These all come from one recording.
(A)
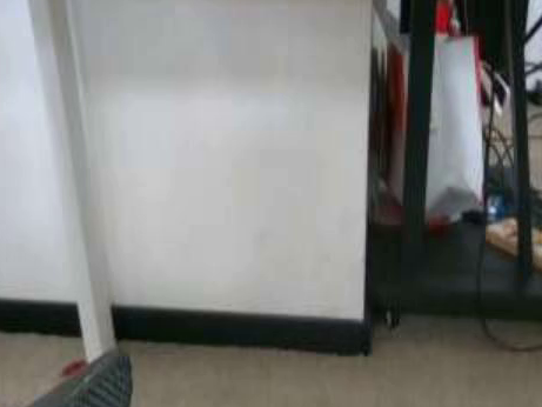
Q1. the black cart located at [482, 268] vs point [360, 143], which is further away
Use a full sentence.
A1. Of the black cart located at [482, 268] and point [360, 143], the one farther from the camera is the black cart located at [482, 268].

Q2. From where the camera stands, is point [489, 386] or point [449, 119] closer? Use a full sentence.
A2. Point [489, 386] and point [449, 119] differ in depth, and the closer of them is point [489, 386].

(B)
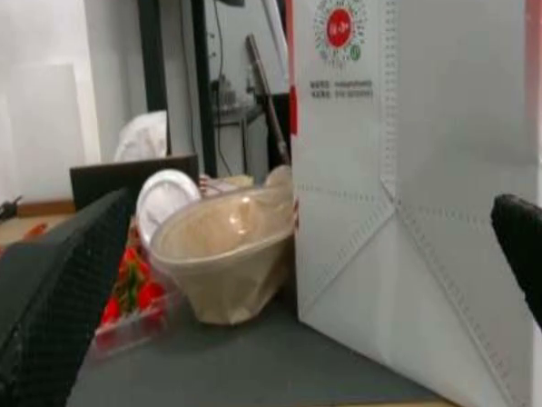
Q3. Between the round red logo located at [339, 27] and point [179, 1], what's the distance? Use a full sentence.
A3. Going straight from the round red logo located at [339, 27] to point [179, 1] covers 99.7 centimetres.

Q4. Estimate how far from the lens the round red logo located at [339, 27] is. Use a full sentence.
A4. The round red logo located at [339, 27] sits 31.0 centimetres from the camera.

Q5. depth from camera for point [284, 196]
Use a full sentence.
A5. The camera is separated from point [284, 196] by 50.8 centimetres.

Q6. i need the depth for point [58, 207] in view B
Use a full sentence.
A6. Point [58, 207] in view B appears at a camera distance of 90.5 centimetres.

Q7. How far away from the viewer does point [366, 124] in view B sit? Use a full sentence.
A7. The range from the camera to point [366, 124] in view B is 30.3 centimetres.

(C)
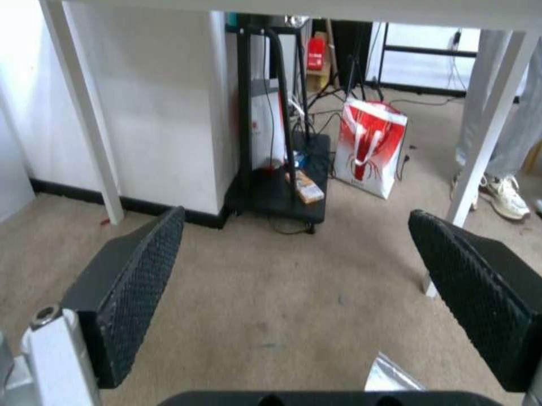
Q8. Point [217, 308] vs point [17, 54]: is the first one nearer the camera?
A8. Yes

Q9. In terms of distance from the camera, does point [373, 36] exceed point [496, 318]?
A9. Yes

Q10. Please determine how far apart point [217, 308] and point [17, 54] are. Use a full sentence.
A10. The straight-line distance between point [217, 308] and point [17, 54] is 102.0 centimetres.

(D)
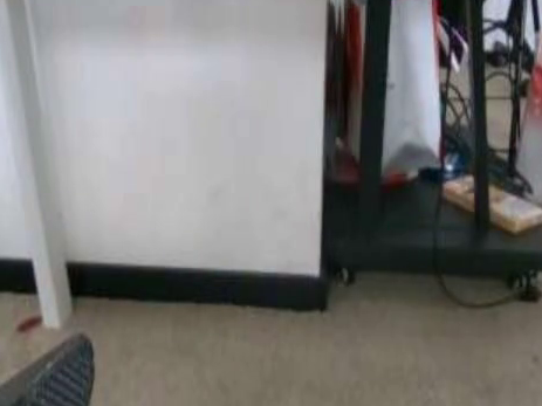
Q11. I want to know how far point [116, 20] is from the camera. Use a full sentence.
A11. The range from the camera to point [116, 20] is 86.8 centimetres.

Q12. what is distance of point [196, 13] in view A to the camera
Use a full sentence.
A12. Point [196, 13] in view A appears at a camera distance of 86.8 centimetres.

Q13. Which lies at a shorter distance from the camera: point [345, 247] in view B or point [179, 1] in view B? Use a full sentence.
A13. Comparing how far point [345, 247] in view B and point [179, 1] in view B are from the camera, the nearer is point [345, 247] in view B.

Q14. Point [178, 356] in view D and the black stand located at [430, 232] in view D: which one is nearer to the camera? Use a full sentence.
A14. Of point [178, 356] in view D and the black stand located at [430, 232] in view D, nearest the camera position is point [178, 356] in view D.

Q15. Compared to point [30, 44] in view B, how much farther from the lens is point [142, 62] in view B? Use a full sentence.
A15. With point [30, 44] in view B set to zero depth, point [142, 62] in view B sits at 19.7 centimetres.

